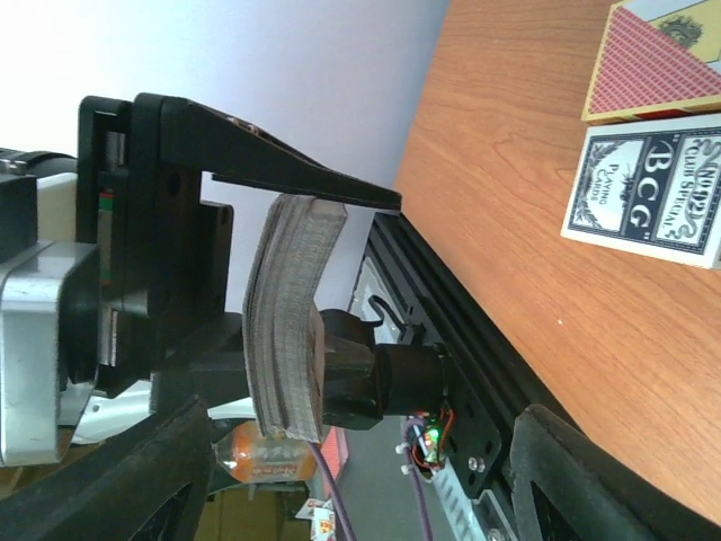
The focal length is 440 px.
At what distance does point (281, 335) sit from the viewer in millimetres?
108

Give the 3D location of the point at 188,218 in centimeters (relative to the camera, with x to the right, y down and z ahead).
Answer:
(-6.1, -1.8, 15.7)

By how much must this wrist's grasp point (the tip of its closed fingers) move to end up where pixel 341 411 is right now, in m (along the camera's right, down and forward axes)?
(-0.016, 0.074, 0.239)

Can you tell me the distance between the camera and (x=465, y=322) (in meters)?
0.391

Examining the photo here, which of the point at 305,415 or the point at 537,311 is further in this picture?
the point at 537,311

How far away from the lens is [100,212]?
0.138 meters

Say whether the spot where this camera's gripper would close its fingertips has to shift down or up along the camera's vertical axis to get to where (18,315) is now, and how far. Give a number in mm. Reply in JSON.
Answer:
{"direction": "up", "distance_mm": 25}

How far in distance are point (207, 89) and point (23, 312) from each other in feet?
1.645

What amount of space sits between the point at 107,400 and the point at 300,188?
29.8cm

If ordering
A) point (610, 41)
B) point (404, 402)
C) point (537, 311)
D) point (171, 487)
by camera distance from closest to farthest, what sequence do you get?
1. point (171, 487)
2. point (610, 41)
3. point (537, 311)
4. point (404, 402)

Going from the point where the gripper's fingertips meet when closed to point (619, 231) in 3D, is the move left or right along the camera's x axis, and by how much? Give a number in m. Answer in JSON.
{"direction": "right", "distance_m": 0.131}

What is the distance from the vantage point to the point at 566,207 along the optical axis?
0.939 ft

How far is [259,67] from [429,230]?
11.02 inches

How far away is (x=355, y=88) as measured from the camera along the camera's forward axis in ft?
1.807

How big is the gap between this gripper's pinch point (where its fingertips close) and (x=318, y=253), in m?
0.041

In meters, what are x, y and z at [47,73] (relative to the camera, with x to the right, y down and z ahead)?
(-0.341, -0.213, 0.476)

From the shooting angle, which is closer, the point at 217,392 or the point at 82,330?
the point at 82,330

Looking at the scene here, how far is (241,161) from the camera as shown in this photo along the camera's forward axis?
0.451ft

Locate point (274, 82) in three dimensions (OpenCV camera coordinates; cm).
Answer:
(-10.4, -22.5, 52.9)

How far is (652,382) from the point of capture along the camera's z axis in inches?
8.57

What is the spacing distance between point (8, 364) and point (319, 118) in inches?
20.51

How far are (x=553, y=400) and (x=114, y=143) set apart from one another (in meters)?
0.278

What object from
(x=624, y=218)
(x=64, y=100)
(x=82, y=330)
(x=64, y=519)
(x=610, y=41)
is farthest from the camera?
(x=64, y=100)

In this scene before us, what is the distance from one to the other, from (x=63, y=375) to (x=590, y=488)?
10.0 cm

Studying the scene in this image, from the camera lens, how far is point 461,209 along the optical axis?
0.412 m

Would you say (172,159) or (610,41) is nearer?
(172,159)

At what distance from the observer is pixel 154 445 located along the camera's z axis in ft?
0.227
